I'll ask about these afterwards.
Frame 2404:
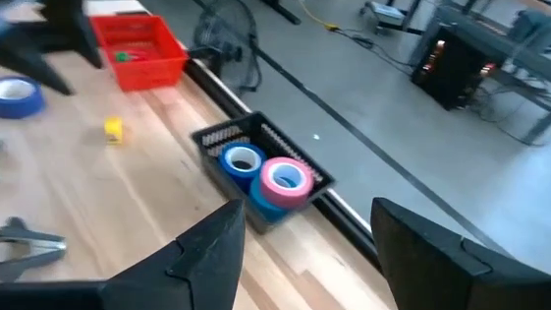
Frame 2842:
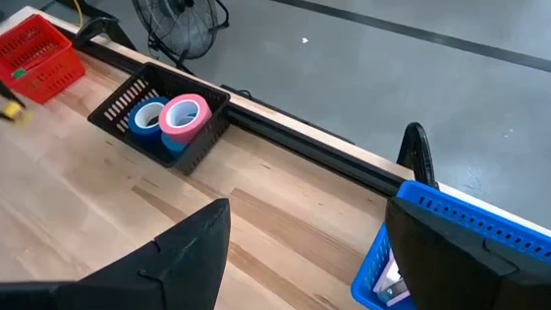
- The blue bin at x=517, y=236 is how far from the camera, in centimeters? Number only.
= 24.9
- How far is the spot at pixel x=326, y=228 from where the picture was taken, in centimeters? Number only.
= 32.8
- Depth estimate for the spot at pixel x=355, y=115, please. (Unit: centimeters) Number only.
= 145.8
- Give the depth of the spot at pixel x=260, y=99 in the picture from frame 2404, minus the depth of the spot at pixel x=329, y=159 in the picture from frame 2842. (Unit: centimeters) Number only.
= 171.7
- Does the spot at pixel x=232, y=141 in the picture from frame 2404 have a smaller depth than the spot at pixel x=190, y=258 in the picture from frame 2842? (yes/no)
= no
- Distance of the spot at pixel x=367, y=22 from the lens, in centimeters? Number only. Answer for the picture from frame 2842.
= 178.8
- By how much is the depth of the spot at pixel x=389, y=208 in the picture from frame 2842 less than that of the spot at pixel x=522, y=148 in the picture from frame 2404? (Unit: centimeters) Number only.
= 229.0
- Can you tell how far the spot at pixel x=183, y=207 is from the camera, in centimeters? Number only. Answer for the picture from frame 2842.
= 37.1
